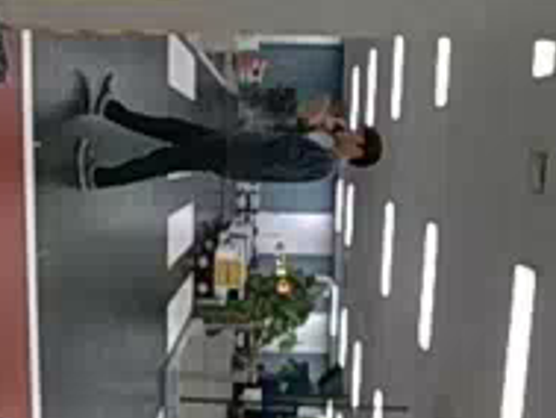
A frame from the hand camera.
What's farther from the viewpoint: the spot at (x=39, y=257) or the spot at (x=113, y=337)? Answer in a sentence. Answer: Of the spot at (x=39, y=257) and the spot at (x=113, y=337), the one with the larger depth is the spot at (x=113, y=337).
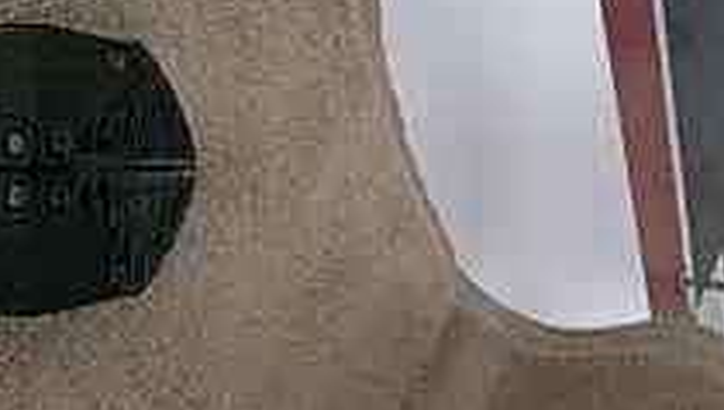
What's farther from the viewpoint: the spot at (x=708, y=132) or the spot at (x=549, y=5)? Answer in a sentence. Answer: Of the spot at (x=708, y=132) and the spot at (x=549, y=5), the one with the larger depth is the spot at (x=708, y=132).
